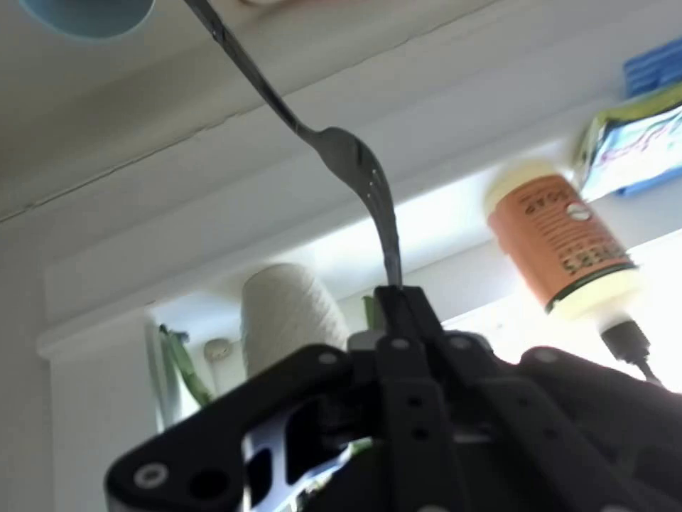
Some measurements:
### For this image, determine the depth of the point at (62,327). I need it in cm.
39.9

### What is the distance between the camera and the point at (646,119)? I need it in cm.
35.1

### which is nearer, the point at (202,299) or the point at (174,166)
point at (202,299)

